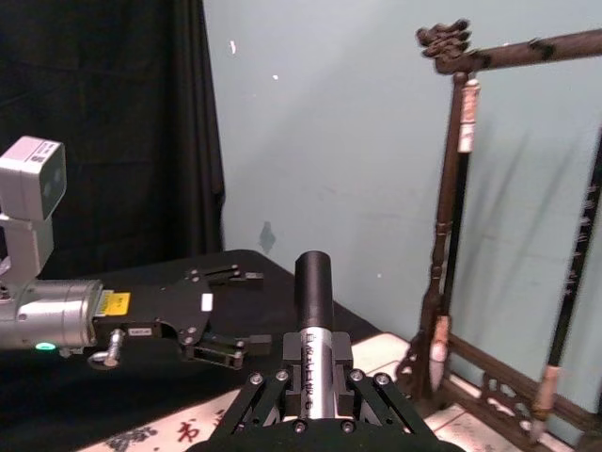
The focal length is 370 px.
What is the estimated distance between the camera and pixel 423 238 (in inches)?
18.16

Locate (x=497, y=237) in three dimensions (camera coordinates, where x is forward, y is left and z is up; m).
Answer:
(0.381, -0.205, -0.012)

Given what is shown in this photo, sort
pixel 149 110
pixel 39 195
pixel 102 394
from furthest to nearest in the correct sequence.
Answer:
1. pixel 149 110
2. pixel 102 394
3. pixel 39 195

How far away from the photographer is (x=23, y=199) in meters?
0.225

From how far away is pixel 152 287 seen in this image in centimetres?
33.8

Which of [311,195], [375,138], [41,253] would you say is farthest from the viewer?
[311,195]

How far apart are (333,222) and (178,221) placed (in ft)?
1.657

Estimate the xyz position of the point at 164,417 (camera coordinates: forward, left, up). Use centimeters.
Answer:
(37.3, 13.7, -19.4)

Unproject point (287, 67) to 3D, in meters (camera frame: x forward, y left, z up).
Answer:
(0.658, 0.020, 0.283)

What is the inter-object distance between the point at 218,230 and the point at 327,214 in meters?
0.446

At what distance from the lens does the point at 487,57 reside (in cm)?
26.1

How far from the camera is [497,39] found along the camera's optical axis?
0.357 m

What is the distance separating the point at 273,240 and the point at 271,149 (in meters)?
0.189

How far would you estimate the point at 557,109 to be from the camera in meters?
0.320

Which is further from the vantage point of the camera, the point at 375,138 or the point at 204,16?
the point at 204,16

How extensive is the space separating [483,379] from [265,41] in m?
0.661

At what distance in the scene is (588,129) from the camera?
0.304 metres

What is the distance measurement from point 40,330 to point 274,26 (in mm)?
611

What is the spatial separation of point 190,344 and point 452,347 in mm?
224

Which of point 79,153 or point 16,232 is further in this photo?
point 79,153

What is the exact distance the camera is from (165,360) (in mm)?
461

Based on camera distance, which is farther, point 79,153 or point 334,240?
point 79,153

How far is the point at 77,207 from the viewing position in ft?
2.647
